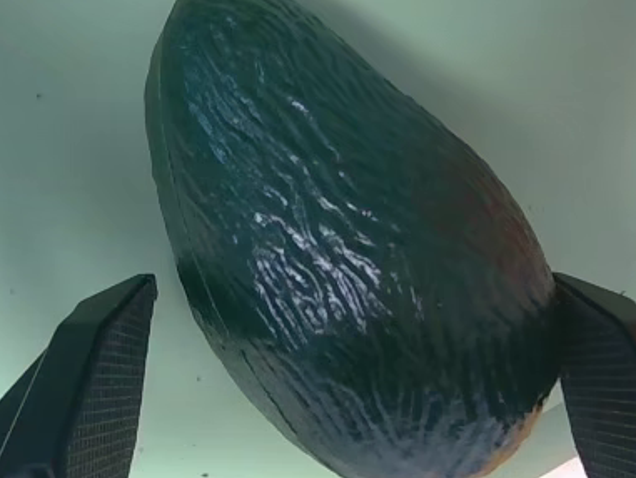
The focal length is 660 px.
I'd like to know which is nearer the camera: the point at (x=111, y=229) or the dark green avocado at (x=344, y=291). Pretty sure it's the dark green avocado at (x=344, y=291).
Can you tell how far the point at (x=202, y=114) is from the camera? Around 0.099m.
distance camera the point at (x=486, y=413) The point at (x=486, y=413) sits about 0.105m away.
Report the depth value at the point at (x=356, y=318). About 0.097m from the camera.
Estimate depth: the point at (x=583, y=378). The depth is 0.110m.
